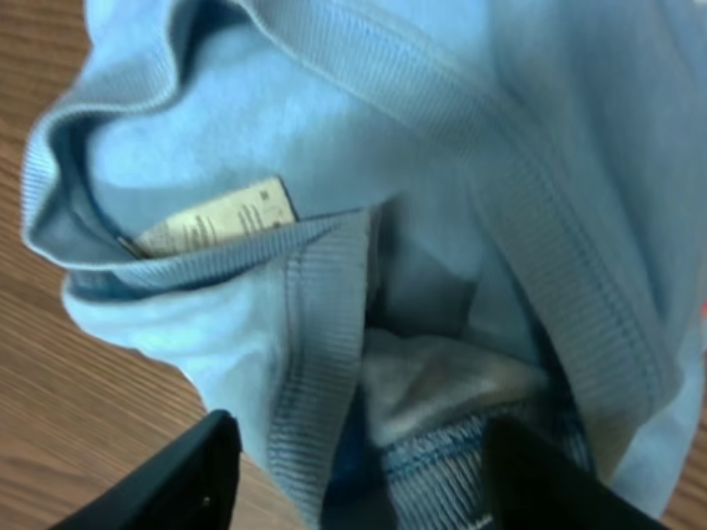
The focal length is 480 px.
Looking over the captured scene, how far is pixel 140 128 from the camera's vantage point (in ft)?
0.498

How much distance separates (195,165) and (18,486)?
245 millimetres

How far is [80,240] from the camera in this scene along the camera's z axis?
0.153m

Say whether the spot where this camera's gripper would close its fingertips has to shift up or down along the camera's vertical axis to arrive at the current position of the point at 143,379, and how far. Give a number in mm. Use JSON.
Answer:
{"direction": "down", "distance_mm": 20}

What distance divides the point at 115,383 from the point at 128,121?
140 millimetres

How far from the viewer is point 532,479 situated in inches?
2.77

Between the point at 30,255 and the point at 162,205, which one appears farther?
the point at 30,255

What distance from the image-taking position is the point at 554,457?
7.1cm

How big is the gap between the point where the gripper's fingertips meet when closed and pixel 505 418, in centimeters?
2.9

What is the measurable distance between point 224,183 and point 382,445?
9.0 cm

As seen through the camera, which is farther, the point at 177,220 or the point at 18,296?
the point at 18,296

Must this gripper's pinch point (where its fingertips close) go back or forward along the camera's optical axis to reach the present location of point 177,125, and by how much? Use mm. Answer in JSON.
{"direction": "forward", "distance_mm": 54}

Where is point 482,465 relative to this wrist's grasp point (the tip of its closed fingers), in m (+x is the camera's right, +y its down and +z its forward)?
(0.025, 0.006, 0.000)

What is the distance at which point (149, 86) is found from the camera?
0.474ft

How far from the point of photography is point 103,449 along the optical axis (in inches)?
9.71

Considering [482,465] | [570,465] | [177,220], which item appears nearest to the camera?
[570,465]

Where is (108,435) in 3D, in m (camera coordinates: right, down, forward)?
(-0.125, 0.087, 0.244)

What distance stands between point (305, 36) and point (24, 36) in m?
0.156

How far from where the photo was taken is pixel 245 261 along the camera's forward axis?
0.440ft

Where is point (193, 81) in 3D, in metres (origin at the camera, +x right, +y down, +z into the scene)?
(-0.049, -0.056, 0.146)

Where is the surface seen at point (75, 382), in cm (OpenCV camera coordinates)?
(-14.0, 5.9, 24.2)

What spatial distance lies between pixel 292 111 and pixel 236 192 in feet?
0.102

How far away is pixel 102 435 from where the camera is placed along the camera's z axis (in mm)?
245

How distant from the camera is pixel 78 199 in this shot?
6.22 inches

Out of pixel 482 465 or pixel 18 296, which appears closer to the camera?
pixel 482 465

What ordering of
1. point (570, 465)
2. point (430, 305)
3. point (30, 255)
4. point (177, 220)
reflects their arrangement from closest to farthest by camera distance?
point (570, 465) → point (430, 305) → point (177, 220) → point (30, 255)
